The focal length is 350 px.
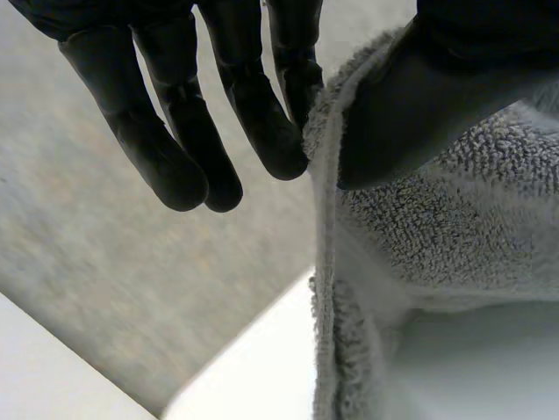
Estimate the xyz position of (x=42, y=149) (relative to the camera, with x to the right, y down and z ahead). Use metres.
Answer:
(-0.369, -0.094, 0.533)

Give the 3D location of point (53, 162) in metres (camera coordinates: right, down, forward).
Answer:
(-0.357, -0.076, 0.540)

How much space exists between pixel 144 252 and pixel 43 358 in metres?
0.212

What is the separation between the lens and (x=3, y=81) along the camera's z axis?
0.508 metres

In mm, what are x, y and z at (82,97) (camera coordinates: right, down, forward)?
(-311, -177, 540)

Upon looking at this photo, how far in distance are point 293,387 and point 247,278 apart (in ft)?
0.762

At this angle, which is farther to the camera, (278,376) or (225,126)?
(225,126)

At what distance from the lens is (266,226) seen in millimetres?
651

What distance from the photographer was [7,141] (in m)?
0.519

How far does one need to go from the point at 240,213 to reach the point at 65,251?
0.295m

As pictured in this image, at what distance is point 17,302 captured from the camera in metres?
0.551

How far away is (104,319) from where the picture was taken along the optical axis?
592 mm

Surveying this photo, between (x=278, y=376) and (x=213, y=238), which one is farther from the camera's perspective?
(x=213, y=238)

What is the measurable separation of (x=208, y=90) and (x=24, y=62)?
10.70 inches

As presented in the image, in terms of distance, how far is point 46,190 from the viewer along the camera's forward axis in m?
0.542

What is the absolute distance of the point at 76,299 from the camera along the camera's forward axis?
57.5cm

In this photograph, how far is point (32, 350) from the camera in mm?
515

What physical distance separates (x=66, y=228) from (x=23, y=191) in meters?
0.081

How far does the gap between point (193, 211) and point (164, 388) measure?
0.338 meters

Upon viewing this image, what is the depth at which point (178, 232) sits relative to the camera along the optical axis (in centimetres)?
60.8
